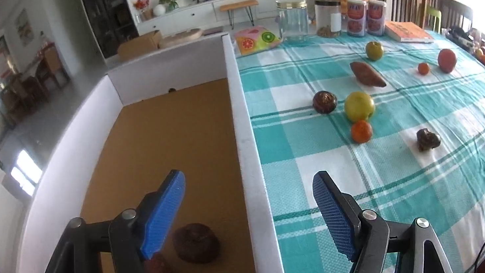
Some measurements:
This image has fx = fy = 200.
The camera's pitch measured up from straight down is 44 deg.
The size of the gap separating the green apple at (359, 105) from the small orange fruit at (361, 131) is 0.015 metres.
